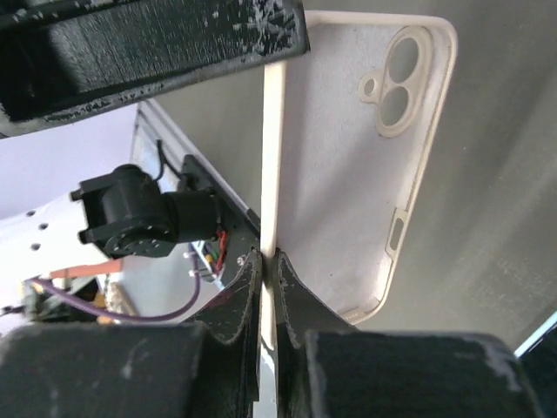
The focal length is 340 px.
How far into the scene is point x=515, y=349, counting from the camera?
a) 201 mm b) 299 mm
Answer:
a
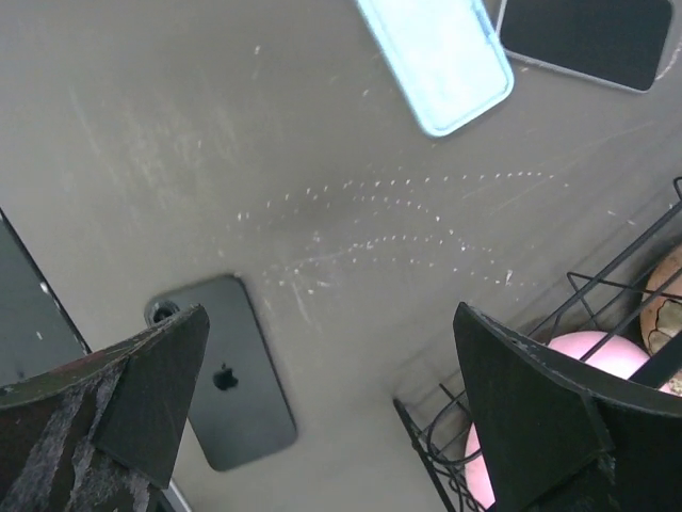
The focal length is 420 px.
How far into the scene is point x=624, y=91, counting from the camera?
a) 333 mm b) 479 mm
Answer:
a
